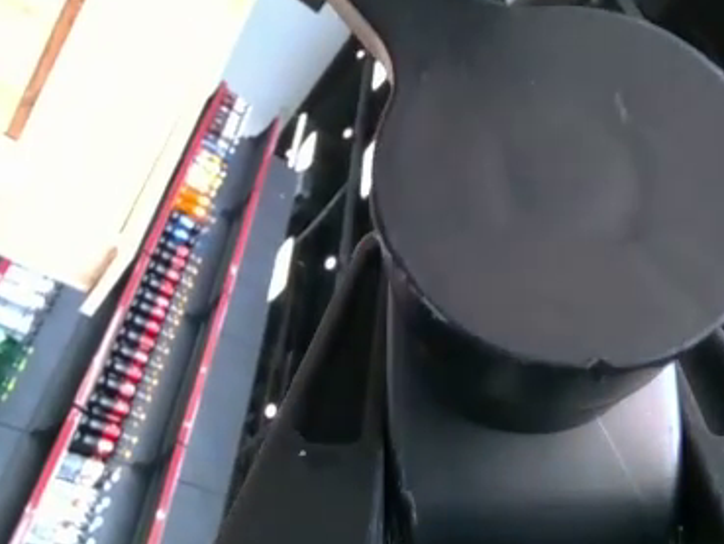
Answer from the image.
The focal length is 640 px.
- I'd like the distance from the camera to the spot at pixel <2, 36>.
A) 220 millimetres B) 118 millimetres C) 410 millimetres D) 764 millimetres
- D) 764 millimetres
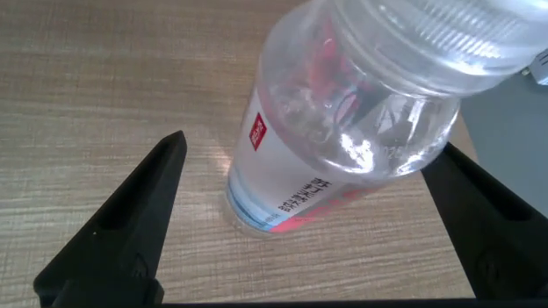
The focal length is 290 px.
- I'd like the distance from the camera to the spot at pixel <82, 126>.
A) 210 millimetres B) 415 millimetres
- A) 210 millimetres
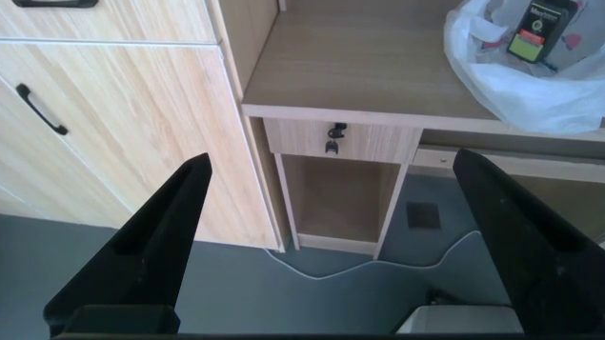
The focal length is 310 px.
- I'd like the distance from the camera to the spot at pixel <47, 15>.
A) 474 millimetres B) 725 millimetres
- A) 474 millimetres
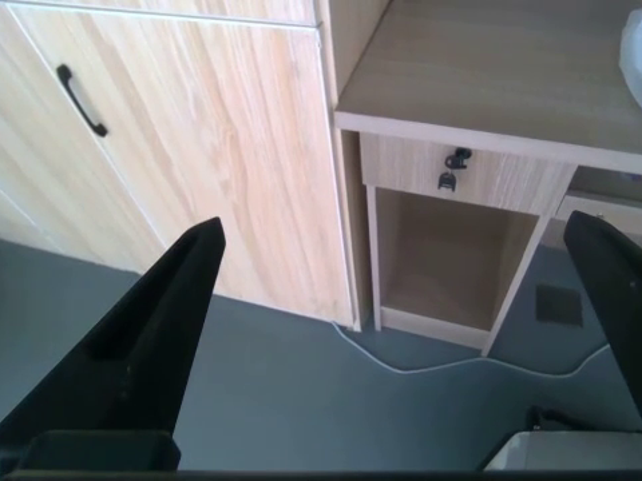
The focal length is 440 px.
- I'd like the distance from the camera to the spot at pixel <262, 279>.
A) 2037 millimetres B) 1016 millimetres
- B) 1016 millimetres
